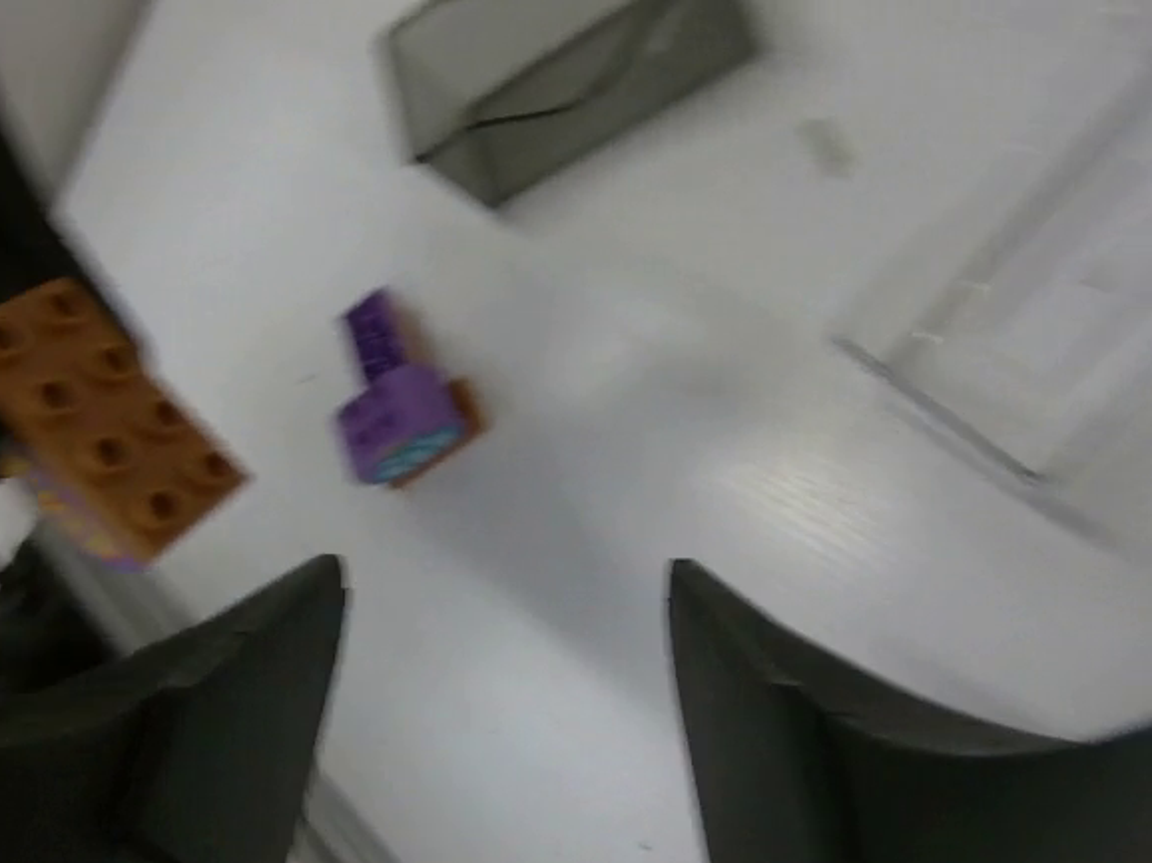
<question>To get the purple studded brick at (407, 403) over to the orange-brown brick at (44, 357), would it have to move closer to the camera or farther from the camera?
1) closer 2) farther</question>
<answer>1</answer>
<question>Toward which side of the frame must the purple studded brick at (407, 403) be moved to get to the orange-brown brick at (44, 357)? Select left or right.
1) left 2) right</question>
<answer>1</answer>
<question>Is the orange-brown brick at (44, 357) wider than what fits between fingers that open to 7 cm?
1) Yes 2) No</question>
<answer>2</answer>
